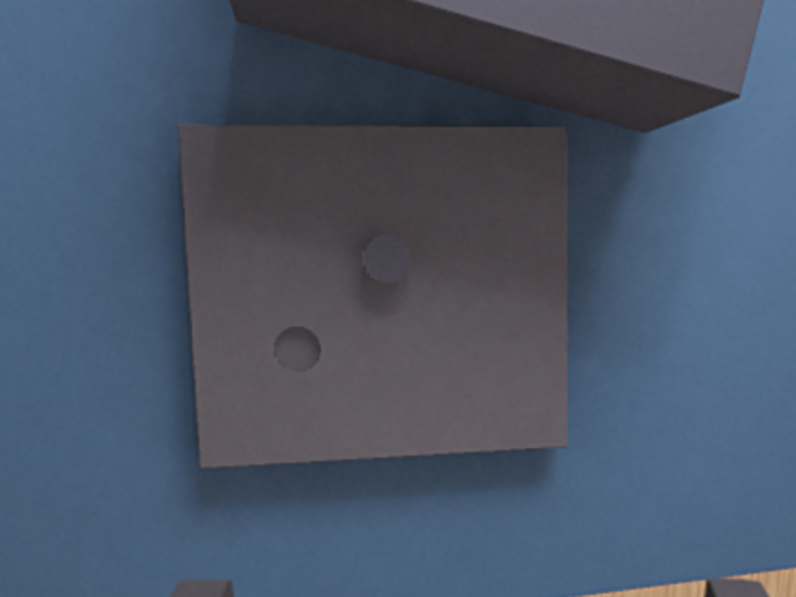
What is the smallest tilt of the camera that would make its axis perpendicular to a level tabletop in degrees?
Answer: 6
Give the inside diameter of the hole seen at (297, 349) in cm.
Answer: 1.9
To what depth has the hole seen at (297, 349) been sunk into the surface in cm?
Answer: 0.4
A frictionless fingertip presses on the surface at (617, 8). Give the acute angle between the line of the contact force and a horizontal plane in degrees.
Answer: 90
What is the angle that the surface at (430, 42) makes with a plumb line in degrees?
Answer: 0
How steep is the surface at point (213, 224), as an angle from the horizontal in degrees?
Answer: 0
